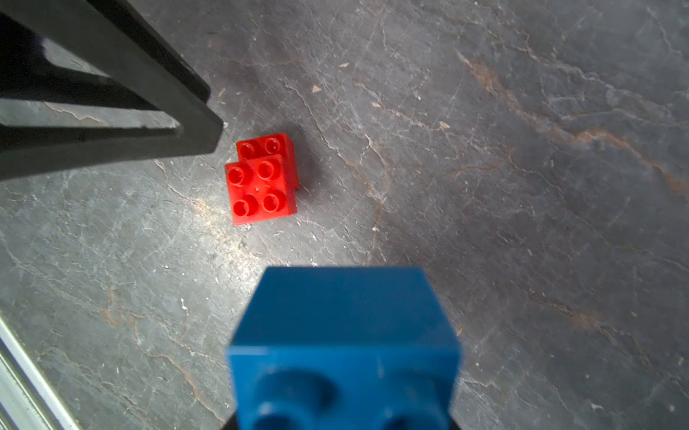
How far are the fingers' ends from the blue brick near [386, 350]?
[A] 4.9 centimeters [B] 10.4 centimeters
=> [A]
